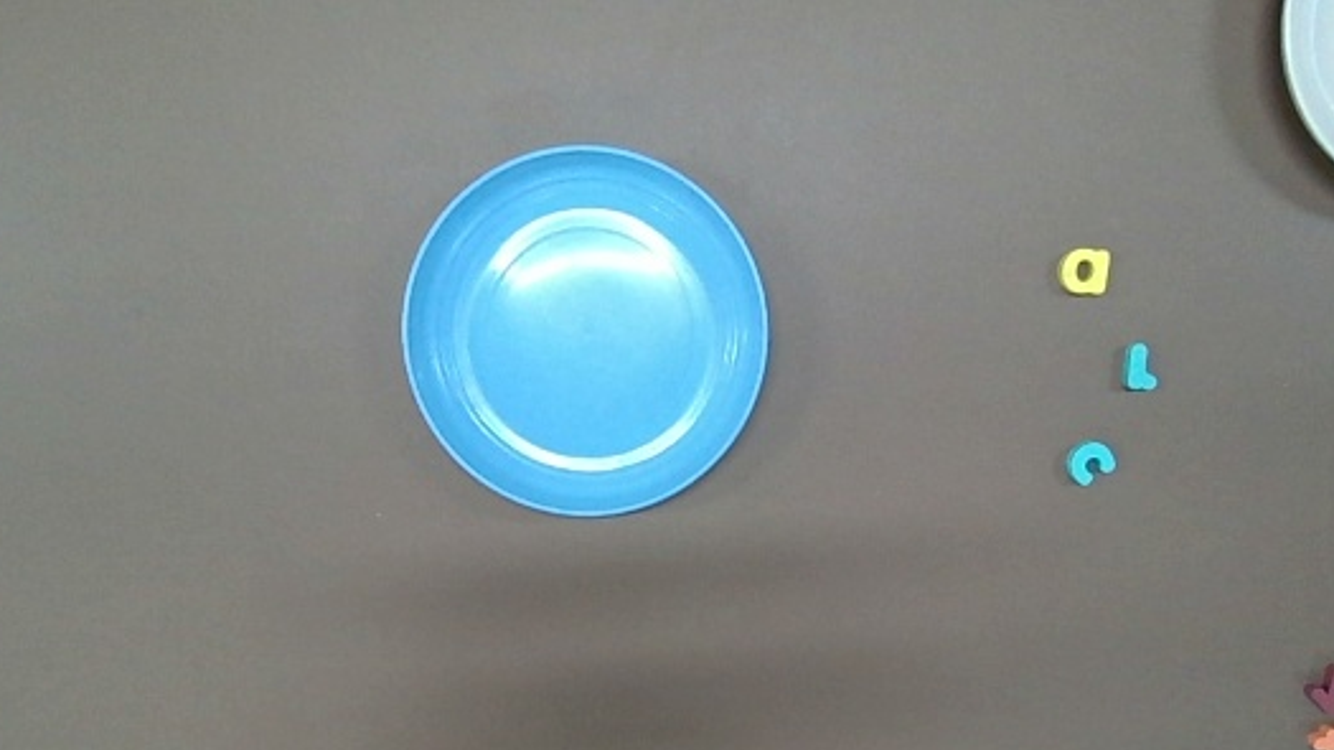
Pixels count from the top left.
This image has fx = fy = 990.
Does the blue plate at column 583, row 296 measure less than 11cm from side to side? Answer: no
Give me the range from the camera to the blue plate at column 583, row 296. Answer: 54.4cm
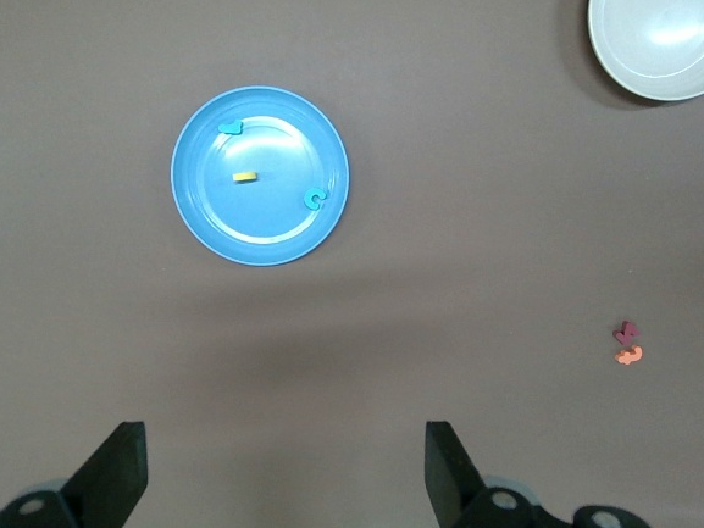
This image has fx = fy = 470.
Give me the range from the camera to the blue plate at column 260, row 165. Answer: 53.9cm
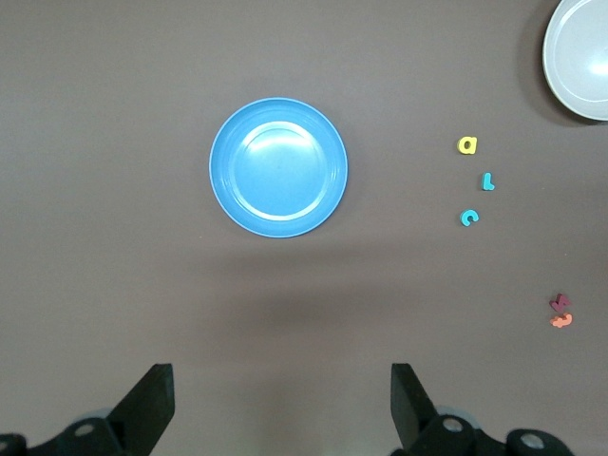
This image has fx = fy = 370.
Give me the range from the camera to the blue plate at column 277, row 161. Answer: 53.9cm
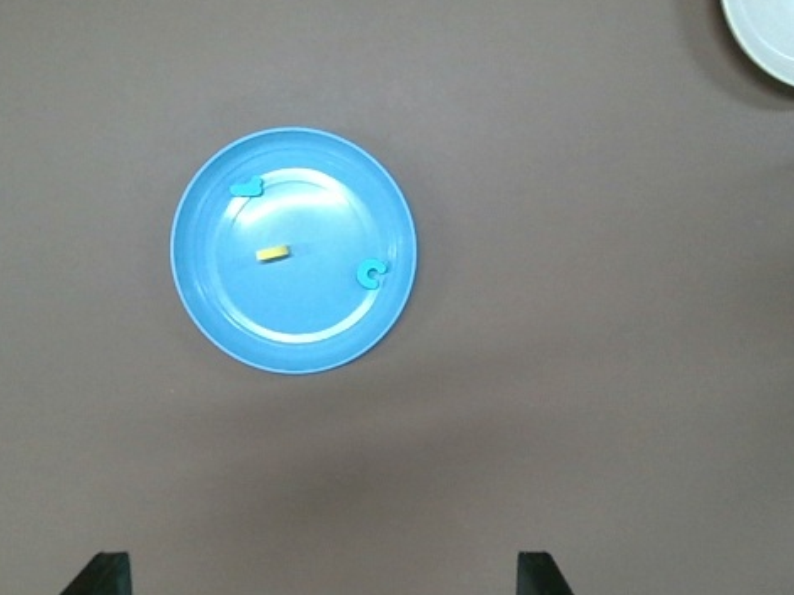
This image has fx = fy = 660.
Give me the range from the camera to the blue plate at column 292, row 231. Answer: 54.0cm
